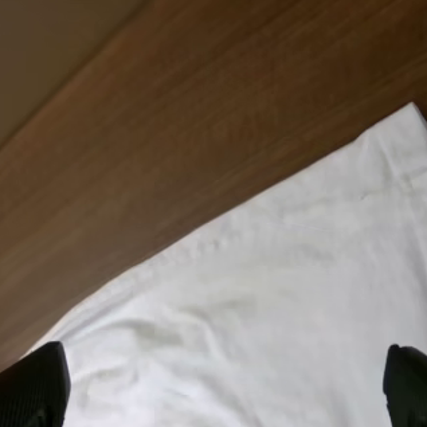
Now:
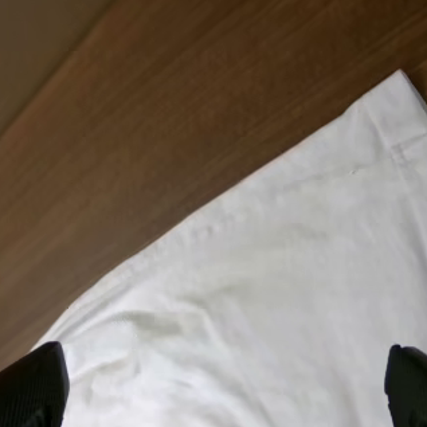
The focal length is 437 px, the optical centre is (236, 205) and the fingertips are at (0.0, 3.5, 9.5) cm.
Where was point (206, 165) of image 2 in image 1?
[217, 180]
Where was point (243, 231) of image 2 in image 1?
[250, 248]
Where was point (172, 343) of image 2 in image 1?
[172, 353]
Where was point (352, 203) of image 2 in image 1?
[358, 227]
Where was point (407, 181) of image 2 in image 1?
[413, 210]
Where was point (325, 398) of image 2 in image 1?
[323, 417]
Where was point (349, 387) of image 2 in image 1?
[347, 408]
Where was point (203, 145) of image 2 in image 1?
[215, 161]
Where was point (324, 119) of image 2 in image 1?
[335, 144]
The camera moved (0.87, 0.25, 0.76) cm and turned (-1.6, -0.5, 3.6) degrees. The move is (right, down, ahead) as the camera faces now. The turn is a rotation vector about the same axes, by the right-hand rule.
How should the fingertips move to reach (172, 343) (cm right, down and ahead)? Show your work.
Same point in image 1: (172, 353)
Lens distortion: small
With the camera's turn undone = (172, 353) rotated by (1.6, 0.5, -3.6) degrees = (185, 343)
Disparity in x = 185 − 172 = 13 px
Pixels from centre = 185 − 236 = -51 px
Depth = (focal length × move right − pixels from centre × move ahead) / disparity = (437 × 0.87 − (-51) × 0.76) / 13 = (380.19 − (-38.76)) / 13 = 418.95 / 13 = 32.2 cm
Right of the camera = (x − centre x) × depth / focal length = (172 − 236) × 32.2 / 437 = -4.7 cm
Down from the camera = (y − centre y) × depth / focal length = (343 − 205) × 32.2 / 437 = 10.2 cm
From the fingertips = (right, down, depth) − fingertips = (-4.7, 10.2, 32.2) − (0.0, 3.5, 9.5) = (-4.7, 6.7, 22.7) cm
Between the fingers? no
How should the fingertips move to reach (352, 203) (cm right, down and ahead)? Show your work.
Same point in image 1: (358, 227)
Lens distortion: small
With the camera's turn undone = (358, 227) rotated by (1.6, 0.5, -3.6) degrees = (363, 207)
Disparity in x = 363 − 352 = 11 px
Pixels from centre = 363 − 236 = 127 px
Depth = (focal length × move right − pixels from centre × move ahead) / disparity = (437 × 0.87 − 127 × 0.76) / 11 = (380.19 − 96.52) / 11 = 283.67 / 11 = 25.8 cm
Right of the camera = (x − centre x) × depth / focal length = (352 − 236) × 25.8 / 437 = 6.8 cm
Down from the camera = (y − centre y) × depth / focal length = (203 − 205) × 25.8 / 437 = -0.1 cm
From the fingertips = (right, down, depth) − fingertips = (6.8, -0.1, 25.8) − (0.0, 3.5, 9.5) = (6.8, -3.6, 16.3) cm
Between the fingers? no
